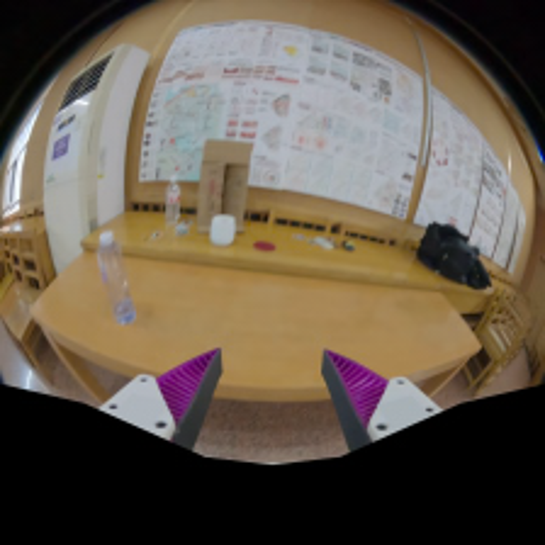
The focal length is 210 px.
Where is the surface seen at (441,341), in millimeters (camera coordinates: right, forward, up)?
(622, 559, -259)

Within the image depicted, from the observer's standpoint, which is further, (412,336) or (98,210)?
(98,210)

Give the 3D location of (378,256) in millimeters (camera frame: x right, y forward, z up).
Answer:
(547, 1008, 78)

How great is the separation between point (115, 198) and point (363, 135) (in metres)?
1.429

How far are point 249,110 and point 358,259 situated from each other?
3.036 feet

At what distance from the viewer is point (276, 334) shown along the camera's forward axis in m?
0.522

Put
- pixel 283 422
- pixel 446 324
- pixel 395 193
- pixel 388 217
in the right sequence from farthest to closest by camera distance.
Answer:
1. pixel 388 217
2. pixel 395 193
3. pixel 283 422
4. pixel 446 324

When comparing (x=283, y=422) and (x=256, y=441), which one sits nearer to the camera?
(x=256, y=441)

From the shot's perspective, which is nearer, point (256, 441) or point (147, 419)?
point (147, 419)

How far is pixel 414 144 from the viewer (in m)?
0.914

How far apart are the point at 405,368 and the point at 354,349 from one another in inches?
6.75

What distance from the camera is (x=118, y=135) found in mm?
691

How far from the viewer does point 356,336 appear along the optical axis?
553 mm

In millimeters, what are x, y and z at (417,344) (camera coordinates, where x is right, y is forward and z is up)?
(470, 543, -236)

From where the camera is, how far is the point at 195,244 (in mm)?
775

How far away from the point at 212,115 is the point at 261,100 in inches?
10.37

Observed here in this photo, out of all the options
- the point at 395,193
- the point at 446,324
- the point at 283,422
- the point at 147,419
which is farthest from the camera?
the point at 395,193

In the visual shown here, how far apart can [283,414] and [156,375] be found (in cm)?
88.2

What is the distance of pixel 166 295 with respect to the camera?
57.0 centimetres

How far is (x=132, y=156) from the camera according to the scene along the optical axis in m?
0.899

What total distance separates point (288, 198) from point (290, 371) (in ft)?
3.068

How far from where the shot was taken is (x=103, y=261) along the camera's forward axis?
340mm

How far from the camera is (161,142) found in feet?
2.923
